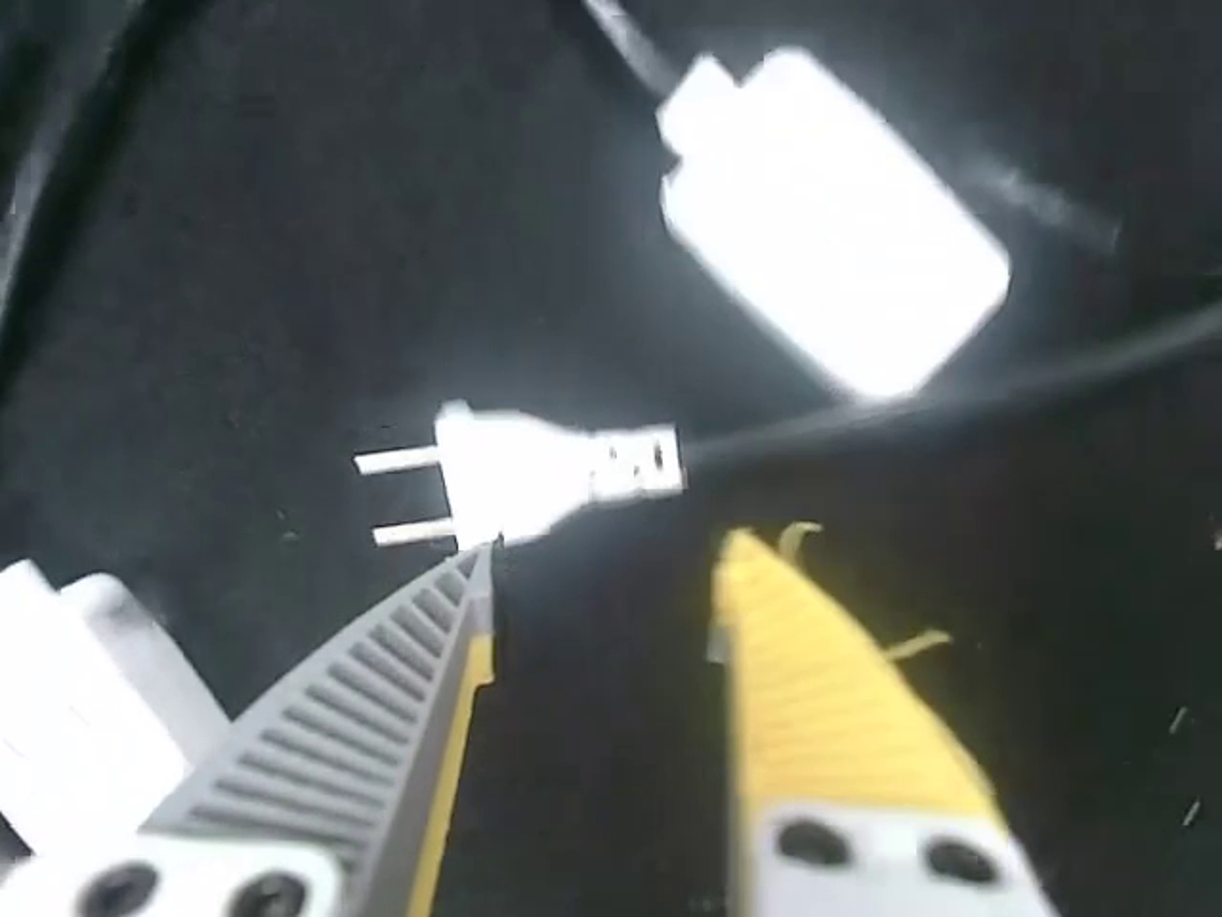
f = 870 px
> What width must the gripper clear to close on the white block located at (831, 220)?
35 millimetres.
> What's the camera's distance to the white block located at (831, 220)?
138 millimetres.
> Compute the real length of the white block located at (831, 220).
62 millimetres.
